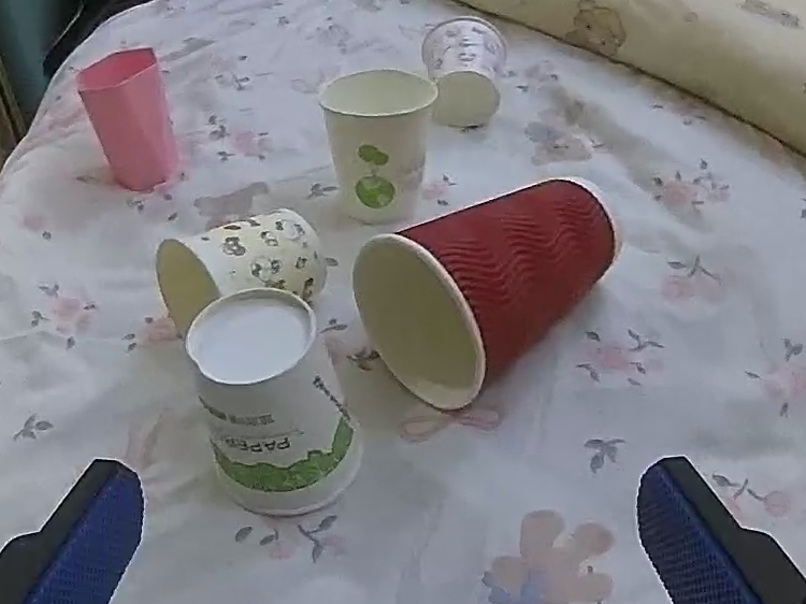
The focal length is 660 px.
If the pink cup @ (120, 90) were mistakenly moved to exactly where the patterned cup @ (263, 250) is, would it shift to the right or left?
right
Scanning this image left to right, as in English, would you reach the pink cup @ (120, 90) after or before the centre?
before
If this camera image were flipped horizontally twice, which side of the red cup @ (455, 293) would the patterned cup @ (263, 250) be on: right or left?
left
